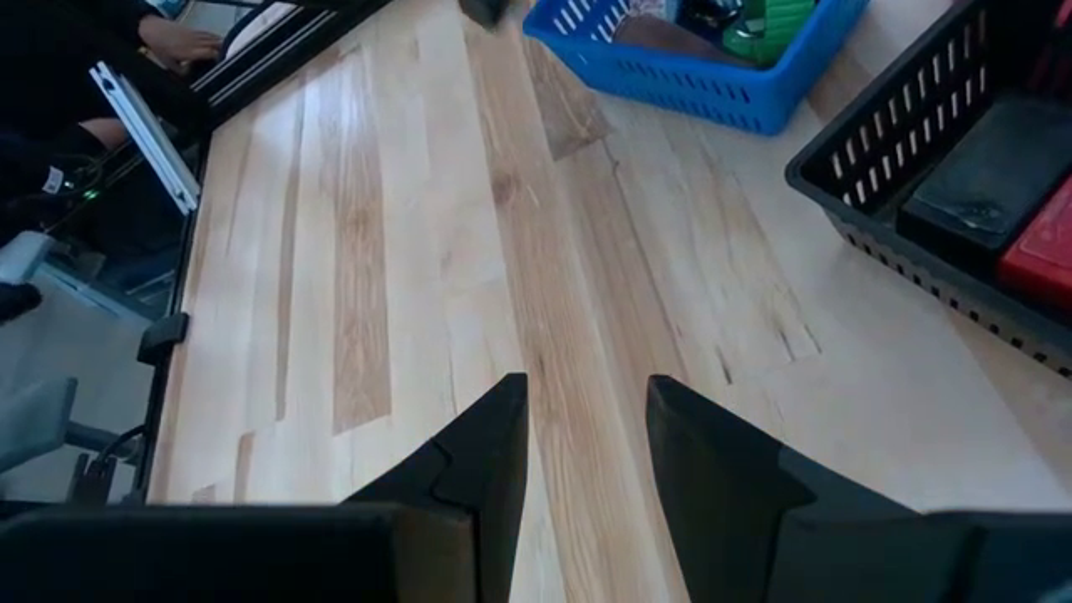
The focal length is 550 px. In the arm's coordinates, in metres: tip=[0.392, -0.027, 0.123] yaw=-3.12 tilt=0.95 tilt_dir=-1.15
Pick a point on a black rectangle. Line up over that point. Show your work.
Black rectangle: at (989, 168)
Where the gripper would land: (724, 492)
Offset right in the image ~ 0.115 m
Offset up in the image ~ 0.104 m
Image right, in the arm's axes = (cos(yaw), sin(yaw)) = (cos(-3.12), sin(-3.12)) = (-1.000, -0.022)
Image up, in the arm's axes = (-sin(yaw), cos(yaw)) = (0.022, -1.000)
Move = offset right * image right + offset up * image up = 0.115 * (-1.000, -0.022) + 0.104 * (0.022, -1.000) = (-0.113, -0.107) m
Target = tip + move = (0.392, -0.027) + (-0.113, -0.107) = (0.279, -0.134) m
Length of the move = sqrt((-0.113)**2 + (-0.107)**2) = 0.156 m
Lined up already (within 0.02 m)? 0.156 >= 0.02, so no
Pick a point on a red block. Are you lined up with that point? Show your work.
Red block: at (1047, 252)
Where the gripper would land: (724, 492)
Offset right in the image ~ 0.117 m
Offset up in the image ~ 0.064 m
Image right, in the arm's axes = (cos(yaw), sin(yaw)) = (cos(-3.12), sin(-3.12)) = (-1.000, -0.022)
Image up, in the arm's axes = (-sin(yaw), cos(yaw)) = (0.022, -1.000)
Move = offset right * image right + offset up * image up = 0.117 * (-1.000, -0.022) + 0.064 * (0.022, -1.000) = (-0.116, -0.067) m
Target = tip + move = (0.392, -0.027) + (-0.116, -0.067) = (0.276, -0.094) m
Length of the move = sqrt((-0.116)**2 + (-0.067)**2) = 0.134 m
Lined up (within 0.02 m)? 0.134 >= 0.02, so no
